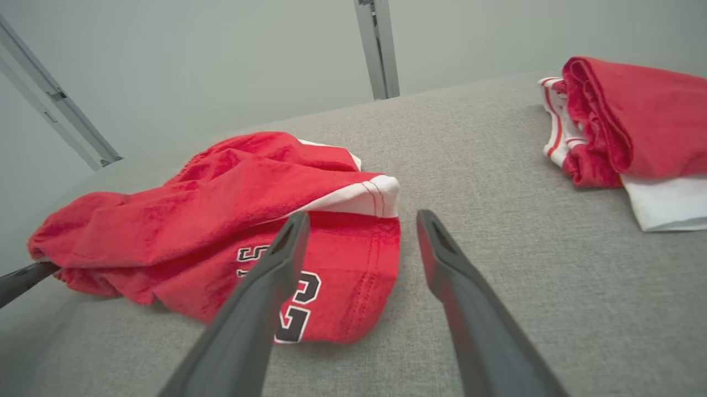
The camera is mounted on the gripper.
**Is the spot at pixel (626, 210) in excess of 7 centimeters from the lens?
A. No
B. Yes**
B

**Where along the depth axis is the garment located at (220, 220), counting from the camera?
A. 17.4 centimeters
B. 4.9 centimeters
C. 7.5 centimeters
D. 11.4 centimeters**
A

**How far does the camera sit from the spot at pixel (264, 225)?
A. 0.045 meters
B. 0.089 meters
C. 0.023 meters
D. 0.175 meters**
D

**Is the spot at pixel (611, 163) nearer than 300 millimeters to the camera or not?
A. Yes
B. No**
A

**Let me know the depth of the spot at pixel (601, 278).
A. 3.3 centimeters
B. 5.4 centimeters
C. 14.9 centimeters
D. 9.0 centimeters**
C

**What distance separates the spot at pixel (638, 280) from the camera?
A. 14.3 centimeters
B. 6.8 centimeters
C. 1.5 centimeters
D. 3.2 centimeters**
A

